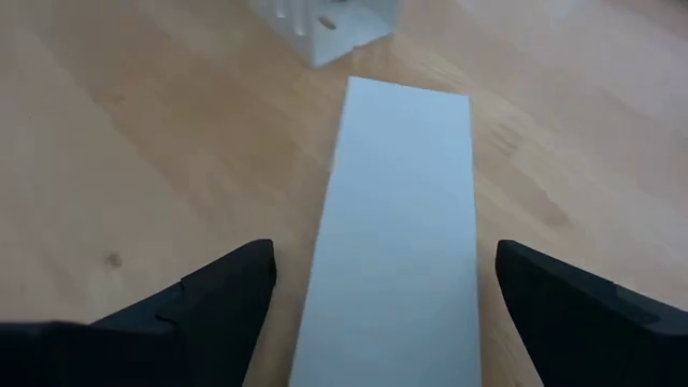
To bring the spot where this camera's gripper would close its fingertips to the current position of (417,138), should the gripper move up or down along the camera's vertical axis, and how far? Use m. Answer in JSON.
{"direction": "up", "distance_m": 0.039}

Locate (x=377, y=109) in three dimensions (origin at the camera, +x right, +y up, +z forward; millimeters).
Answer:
(12, 32, 131)

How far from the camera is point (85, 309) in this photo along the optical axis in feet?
0.301

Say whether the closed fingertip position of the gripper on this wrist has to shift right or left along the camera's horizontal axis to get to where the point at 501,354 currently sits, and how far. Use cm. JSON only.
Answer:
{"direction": "right", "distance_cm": 3.4}

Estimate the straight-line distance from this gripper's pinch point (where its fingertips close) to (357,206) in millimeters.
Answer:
17

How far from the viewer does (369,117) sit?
0.422ft

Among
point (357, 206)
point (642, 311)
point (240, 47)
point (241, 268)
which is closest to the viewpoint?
point (642, 311)

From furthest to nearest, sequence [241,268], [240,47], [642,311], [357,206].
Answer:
[240,47] > [357,206] > [241,268] > [642,311]

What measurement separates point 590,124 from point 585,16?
80 millimetres

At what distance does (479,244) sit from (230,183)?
0.276 ft

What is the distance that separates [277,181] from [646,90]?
0.583 feet

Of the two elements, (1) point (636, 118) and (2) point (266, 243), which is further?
(1) point (636, 118)

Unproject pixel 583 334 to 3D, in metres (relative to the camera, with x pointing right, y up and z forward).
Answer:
(0.048, -0.028, 0.070)

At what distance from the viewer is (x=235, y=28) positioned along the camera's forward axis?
0.484ft

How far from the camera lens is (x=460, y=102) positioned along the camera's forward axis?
0.141m

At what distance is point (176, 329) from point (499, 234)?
0.329 feet

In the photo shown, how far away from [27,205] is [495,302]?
143 millimetres

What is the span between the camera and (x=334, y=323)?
95mm

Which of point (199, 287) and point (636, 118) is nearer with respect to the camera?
point (199, 287)

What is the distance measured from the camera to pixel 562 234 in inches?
4.78

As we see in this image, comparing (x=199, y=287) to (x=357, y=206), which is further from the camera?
(x=357, y=206)

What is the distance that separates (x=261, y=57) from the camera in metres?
0.142

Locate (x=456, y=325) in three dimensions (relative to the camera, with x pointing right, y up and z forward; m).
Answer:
(0.031, -0.037, 0.099)

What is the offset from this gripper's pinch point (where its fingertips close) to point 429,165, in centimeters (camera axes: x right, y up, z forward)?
(1.9, 2.9, 1.4)

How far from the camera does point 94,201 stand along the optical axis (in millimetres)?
105

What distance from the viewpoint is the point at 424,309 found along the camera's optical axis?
10.0cm

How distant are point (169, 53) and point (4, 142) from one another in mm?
61
